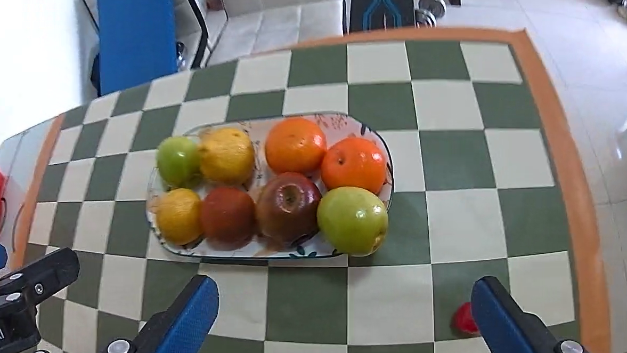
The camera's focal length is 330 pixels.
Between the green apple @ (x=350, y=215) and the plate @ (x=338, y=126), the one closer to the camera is the green apple.
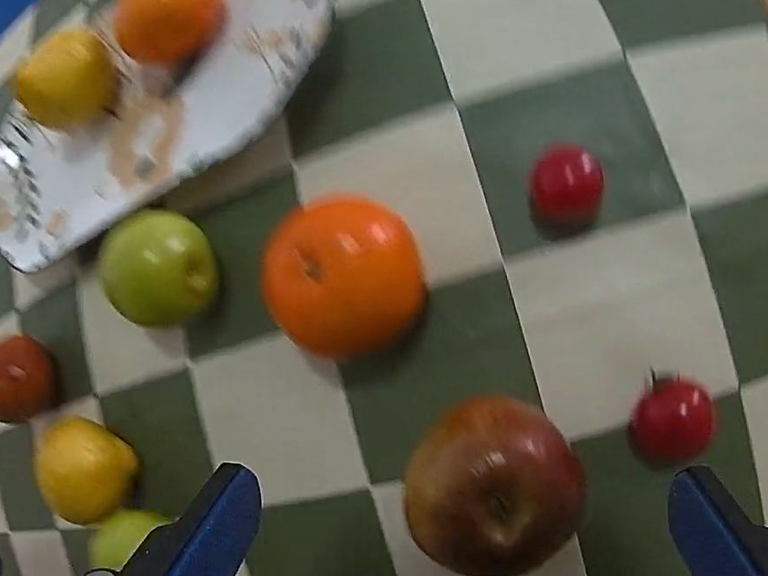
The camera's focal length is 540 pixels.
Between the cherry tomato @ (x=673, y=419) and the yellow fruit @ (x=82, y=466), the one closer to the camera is the cherry tomato.
